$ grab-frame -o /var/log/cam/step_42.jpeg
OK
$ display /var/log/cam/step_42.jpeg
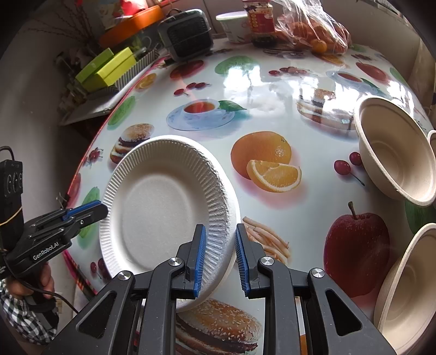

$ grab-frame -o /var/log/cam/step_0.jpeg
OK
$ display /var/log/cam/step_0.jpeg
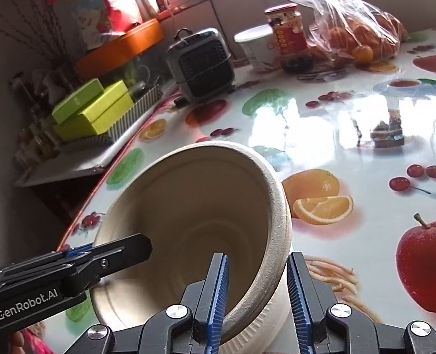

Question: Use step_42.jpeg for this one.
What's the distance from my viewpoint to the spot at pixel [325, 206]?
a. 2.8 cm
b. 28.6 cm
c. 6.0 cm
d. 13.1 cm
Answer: d

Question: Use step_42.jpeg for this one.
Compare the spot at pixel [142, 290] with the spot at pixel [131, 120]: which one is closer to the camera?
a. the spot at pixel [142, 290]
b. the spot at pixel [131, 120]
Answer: a

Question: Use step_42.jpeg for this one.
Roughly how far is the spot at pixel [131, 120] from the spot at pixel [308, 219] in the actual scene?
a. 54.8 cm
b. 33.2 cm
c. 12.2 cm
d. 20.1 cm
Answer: b

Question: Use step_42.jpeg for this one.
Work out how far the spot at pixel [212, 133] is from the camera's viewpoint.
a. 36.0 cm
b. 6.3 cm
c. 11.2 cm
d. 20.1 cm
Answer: d

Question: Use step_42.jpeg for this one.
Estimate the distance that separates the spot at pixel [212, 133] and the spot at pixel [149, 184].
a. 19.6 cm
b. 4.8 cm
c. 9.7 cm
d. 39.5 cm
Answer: c

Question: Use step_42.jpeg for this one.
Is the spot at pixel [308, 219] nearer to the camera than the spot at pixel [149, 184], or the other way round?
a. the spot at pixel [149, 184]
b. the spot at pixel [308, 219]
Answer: b

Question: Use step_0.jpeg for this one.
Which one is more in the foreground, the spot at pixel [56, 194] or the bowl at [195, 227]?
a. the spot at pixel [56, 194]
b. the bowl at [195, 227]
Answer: b

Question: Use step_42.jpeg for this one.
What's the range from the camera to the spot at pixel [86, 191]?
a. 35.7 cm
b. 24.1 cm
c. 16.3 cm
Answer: b

